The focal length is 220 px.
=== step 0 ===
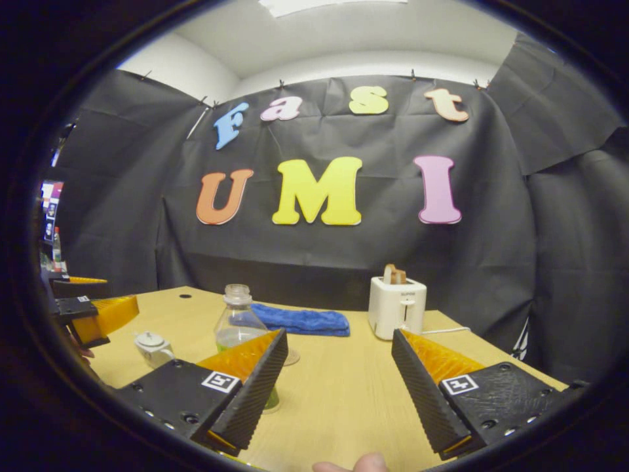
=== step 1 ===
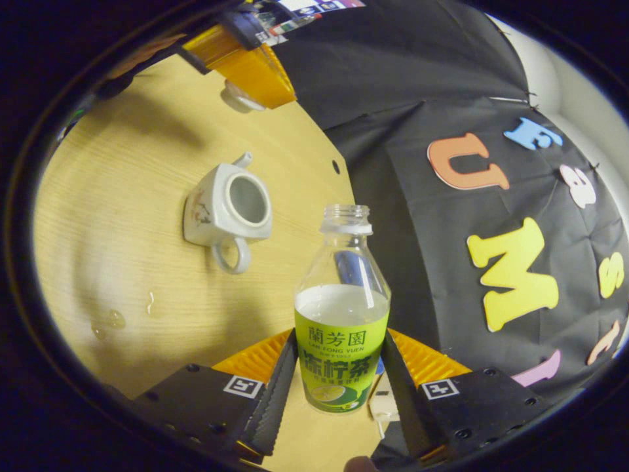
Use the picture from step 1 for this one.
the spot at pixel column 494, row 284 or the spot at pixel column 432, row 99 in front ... The spot at pixel column 494, row 284.
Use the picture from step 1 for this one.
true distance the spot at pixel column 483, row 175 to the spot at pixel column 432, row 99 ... 597 millimetres.
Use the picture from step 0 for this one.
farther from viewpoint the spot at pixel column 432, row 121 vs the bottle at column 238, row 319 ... The spot at pixel column 432, row 121.
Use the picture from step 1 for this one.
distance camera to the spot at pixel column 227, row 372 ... 71 millimetres.
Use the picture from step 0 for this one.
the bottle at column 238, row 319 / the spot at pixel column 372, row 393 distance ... 264 millimetres.
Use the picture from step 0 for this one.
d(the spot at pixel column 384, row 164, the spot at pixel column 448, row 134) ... 365 millimetres.
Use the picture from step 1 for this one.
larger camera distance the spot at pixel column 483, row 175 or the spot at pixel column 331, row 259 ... The spot at pixel column 483, row 175.
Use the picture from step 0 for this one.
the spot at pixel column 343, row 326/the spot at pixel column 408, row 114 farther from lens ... The spot at pixel column 408, row 114.
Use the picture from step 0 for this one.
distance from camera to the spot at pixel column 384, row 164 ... 775 millimetres.
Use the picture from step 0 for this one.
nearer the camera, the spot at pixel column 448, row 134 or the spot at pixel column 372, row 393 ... The spot at pixel column 372, row 393.
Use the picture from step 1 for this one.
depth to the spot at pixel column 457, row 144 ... 651 millimetres.
